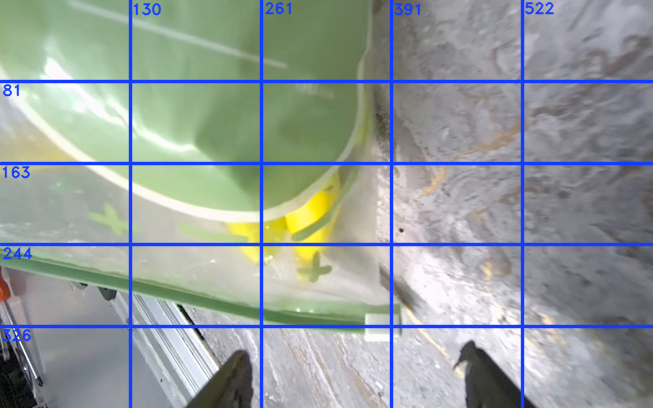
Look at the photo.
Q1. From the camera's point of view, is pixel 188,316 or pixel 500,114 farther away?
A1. pixel 188,316

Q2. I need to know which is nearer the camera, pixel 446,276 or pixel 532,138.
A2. pixel 532,138

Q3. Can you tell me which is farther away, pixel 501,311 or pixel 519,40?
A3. pixel 501,311

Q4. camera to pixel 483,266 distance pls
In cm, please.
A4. 11.8

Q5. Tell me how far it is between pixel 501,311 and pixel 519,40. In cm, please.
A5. 9.2

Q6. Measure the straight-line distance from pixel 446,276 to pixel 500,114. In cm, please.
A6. 6.3

